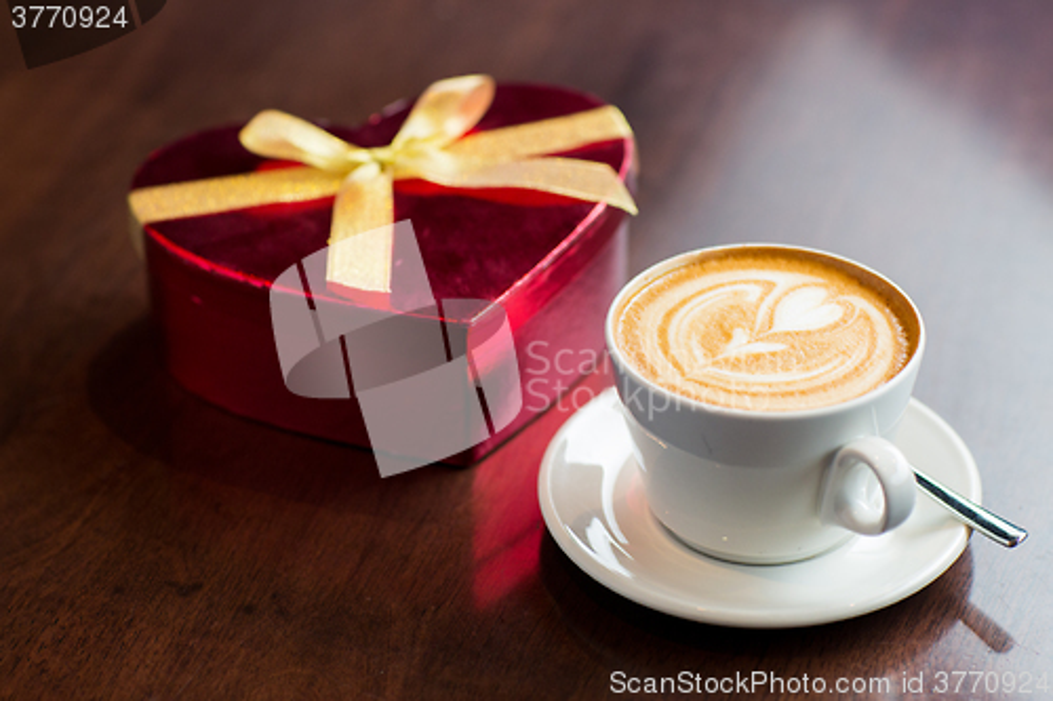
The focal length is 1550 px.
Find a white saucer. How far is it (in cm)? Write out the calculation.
Pixel: (723, 588)
Edges: (542, 512), (959, 550)
Apparent span = sqrt((959 - 542)^2 + (550 - 512)^2) = 419 px
Physical span ≈ 14.3 cm
Depth = focal length * physical span / apparent span = 1550 * 14.3 / 419 = 52.9 cm
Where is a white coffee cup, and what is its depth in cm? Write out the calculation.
Pixel: (767, 455)
Edges: (628, 426), (915, 485)
Apparent span = sqrt((915 - 628)^2 + (485 - 426)^2) = 293 px
Physical span ≈ 9.5 cm
Depth = focal length * physical span / apparent span = 1550 * 9.5 / 293 = 50.3 cm
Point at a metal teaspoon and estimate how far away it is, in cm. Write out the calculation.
Pixel: (971, 512)
Edges: (915, 476), (1022, 542)
Apparent span = sqrt((1022 - 915)^2 + (542 - 476)^2) = 126 px
Physical span ≈ 4.3 cm
Depth = focal length * physical span / apparent span = 1550 * 4.3 / 126 = 52.9 cm
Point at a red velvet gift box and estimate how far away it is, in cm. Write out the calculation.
Pixel: (453, 249)
Edges: (150, 291), (622, 249)
Apparent span = sqrt((622 - 150)^2 + (291 - 249)^2) = 474 px
Physical span ≈ 19.0 cm
Depth = focal length * physical span / apparent span = 1550 * 19.0 / 474 = 62.1 cm
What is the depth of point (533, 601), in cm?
53.5
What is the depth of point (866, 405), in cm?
49.2
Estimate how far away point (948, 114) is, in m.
0.842
